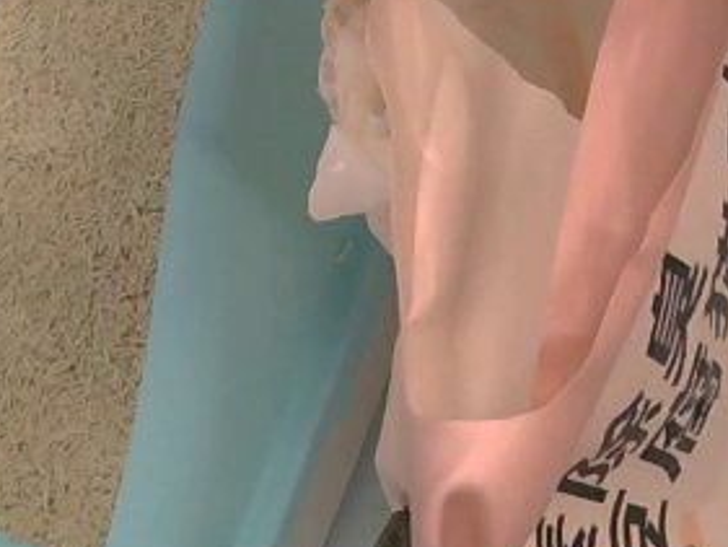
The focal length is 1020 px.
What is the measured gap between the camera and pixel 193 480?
312mm

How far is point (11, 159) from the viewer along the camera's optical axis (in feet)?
1.74

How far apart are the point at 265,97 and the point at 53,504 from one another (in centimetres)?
25.6

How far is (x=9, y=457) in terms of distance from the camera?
486 millimetres

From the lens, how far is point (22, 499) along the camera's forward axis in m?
0.48

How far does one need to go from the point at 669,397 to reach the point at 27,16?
0.46 metres

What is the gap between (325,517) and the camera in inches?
14.90

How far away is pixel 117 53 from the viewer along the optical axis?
0.52 m

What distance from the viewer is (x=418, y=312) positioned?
0.354 feet

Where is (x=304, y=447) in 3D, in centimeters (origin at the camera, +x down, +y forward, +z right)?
(5.6, 32.6, -1.9)

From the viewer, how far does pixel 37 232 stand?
0.51 m

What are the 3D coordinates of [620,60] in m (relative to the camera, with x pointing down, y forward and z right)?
(-0.023, 0.111, 0.028)

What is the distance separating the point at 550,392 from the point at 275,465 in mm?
237

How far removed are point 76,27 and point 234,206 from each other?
0.27 m

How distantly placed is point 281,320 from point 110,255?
7.41 inches

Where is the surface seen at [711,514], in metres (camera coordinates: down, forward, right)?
(0.050, 0.202, 0.073)

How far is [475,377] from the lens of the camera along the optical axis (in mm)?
102
